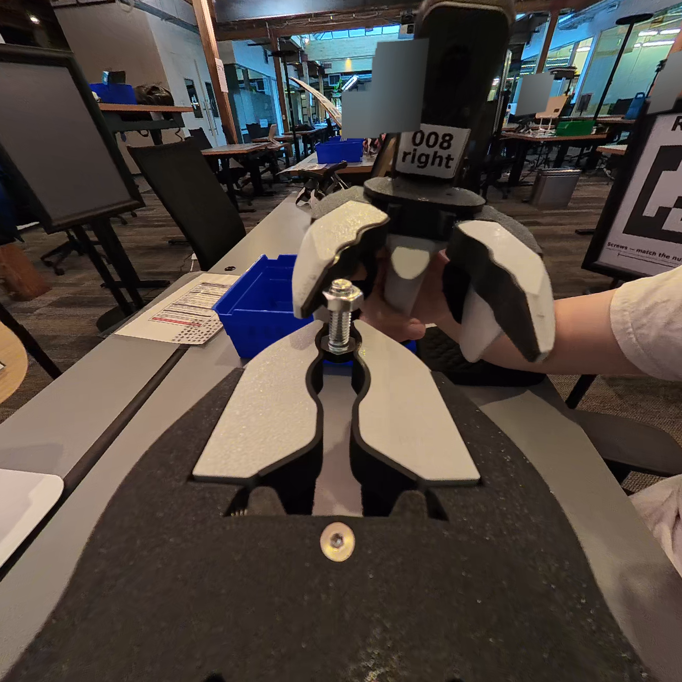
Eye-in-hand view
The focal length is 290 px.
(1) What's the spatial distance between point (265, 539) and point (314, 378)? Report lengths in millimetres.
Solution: Roughly 52 millimetres.
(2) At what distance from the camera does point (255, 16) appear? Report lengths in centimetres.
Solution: I'd say 459.0 centimetres.
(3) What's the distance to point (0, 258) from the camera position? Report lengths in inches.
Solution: I'd say 79.7 inches.
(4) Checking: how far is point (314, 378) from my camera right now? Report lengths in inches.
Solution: It's 3.8 inches away.
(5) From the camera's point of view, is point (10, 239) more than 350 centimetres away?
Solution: no
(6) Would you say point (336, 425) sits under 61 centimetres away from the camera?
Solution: yes
